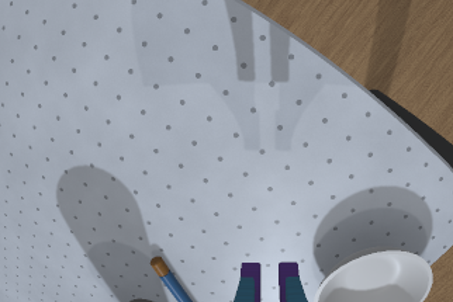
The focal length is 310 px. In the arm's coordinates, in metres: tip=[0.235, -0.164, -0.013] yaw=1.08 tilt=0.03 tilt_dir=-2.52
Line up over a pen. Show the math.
Pen: at (183, 298)
Where the gripper would land: (270, 199)
Error right in the image ≈ -0.067 m
Error up in the image ≈ -0.086 m
Image right, in the arm's axes = (cos(yaw), sin(yaw)) = (cos(1.08), sin(1.08)) = (0.471, 0.882)
Image up, in the arm's axes = (-sin(yaw), cos(yaw)) = (-0.882, 0.471)
Move = error right * image right + error up * image up = -0.067 * (0.471, 0.882) + (-0.086) * (-0.882, 0.471) = (0.044, -0.100) m
Goal = tip + move = (0.235, -0.164) + (0.044, -0.100) = (0.279, -0.264) m
Length of the move = sqrt(0.044^2 + (-0.100)^2) = 0.109 m
Lined up before the move (within 0.02 m)? 0.109 >= 0.02, so no
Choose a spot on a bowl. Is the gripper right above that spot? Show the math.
Bowl: at (373, 290)
Where the gripper would land: (270, 199)
Error right in the image ≈ 0.080 m
Error up in the image ≈ -0.081 m
Image right, in the arm's axes = (cos(yaw), sin(yaw)) = (cos(1.08), sin(1.08)) = (0.471, 0.882)
Image up, in the arm's axes = (-sin(yaw), cos(yaw)) = (-0.882, 0.471)
Move = error right * image right + error up * image up = 0.080 * (0.471, 0.882) + (-0.081) * (-0.882, 0.471) = (0.109, 0.032) m
Goal = tip + move = (0.235, -0.164) + (0.109, 0.032) = (0.344, -0.132) m
Length of the move = sqrt(0.109^2 + 0.032^2) = 0.114 m
Lined up (within 0.02 m)? 0.114 >= 0.02, so no
